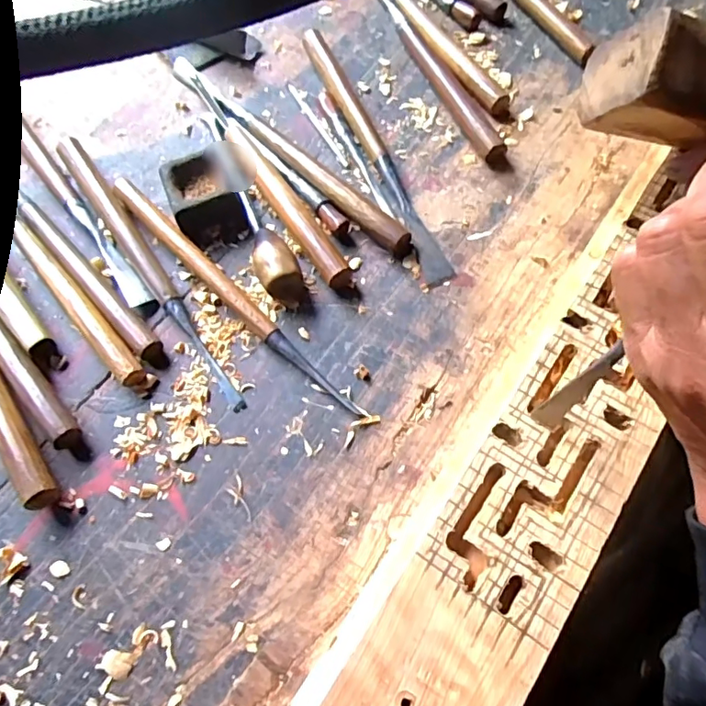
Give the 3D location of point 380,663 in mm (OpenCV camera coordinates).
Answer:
(12, 139, 240)

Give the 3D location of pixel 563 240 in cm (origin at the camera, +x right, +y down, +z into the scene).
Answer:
(14.2, -7.5, 36.1)

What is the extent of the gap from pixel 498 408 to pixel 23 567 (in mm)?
275

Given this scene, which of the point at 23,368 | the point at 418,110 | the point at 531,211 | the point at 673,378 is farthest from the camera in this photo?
the point at 418,110

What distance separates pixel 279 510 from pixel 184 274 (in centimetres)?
17.6

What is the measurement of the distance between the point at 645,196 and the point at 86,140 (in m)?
0.408

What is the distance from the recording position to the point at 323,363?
1.094 feet

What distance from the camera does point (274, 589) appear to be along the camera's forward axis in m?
0.282

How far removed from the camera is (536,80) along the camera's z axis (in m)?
0.427

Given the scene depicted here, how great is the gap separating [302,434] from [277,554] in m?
0.067

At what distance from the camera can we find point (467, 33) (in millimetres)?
448

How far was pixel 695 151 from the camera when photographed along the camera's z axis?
1.007ft

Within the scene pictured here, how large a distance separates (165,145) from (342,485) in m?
0.299

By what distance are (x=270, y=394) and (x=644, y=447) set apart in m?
0.209

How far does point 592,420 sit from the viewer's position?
0.924ft

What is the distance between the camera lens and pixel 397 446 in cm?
31.0

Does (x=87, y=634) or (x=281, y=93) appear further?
(x=281, y=93)

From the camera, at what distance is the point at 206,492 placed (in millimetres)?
307

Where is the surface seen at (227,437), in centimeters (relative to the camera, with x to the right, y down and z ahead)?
(-7.5, 5.0, 31.8)

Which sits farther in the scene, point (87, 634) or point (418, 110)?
point (418, 110)

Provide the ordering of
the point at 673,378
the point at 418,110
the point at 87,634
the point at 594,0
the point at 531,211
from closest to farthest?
the point at 673,378 → the point at 87,634 → the point at 531,211 → the point at 418,110 → the point at 594,0

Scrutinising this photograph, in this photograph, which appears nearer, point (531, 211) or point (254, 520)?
point (254, 520)

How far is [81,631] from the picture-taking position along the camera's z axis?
28.0 cm
